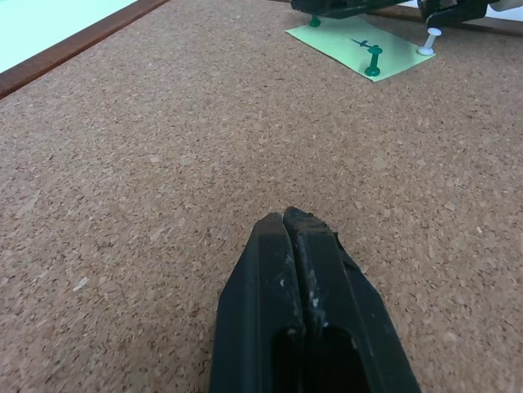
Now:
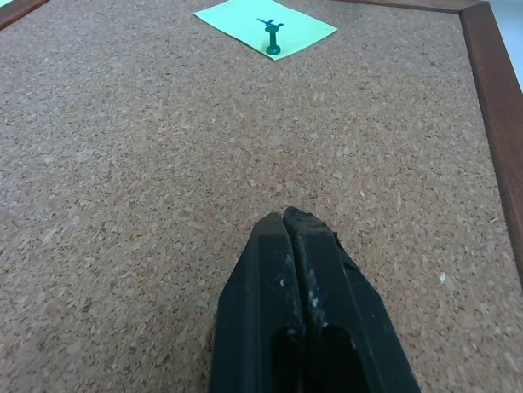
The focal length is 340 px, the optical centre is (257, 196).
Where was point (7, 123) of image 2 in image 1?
[115, 121]
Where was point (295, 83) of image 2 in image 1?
[397, 105]
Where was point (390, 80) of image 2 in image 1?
[501, 111]
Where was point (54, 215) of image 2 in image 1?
[161, 214]
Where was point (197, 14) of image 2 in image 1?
[290, 30]
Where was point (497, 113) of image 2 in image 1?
out of view
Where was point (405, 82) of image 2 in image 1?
[519, 114]
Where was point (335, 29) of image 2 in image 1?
[435, 53]
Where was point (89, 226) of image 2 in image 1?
[194, 230]
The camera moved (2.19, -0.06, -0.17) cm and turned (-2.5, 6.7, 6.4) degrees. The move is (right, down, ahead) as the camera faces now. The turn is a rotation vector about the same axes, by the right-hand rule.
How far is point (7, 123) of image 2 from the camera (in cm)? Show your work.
Same point in image 1: (115, 121)
Lens distortion: small
With the camera's turn undone = (115, 121) rotated by (2.5, -6.7, -6.4) degrees = (55, 120)
Shift in x = 55 − 7 = 48 px
Pixels from centre = 55 − 257 = -202 px
Depth = (focal length × move right − pixels from centre × move ahead) ÷ shift = (340 × 2.19 − (-202) × (-0.17)) ÷ 48 = (744.6 − 34.34) ÷ 48 = 710.26 ÷ 48 = 14.8 cm
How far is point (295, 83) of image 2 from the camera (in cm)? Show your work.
Same point in image 1: (397, 105)
Lens distortion: small
With the camera's turn undone = (397, 105) rotated by (2.5, -6.7, -6.4) degrees = (343, 80)
Shift in x = 343 − 295 = 48 px
Pixels from centre = 343 − 257 = 86 px
Depth = (focal length × move right − pixels from centre × move ahead) ÷ shift = (340 × 2.19 − 86 × (-0.17)) ÷ 48 = (744.6 − (-14.62)) ÷ 48 = 759.22 ÷ 48 = 15.8 cm
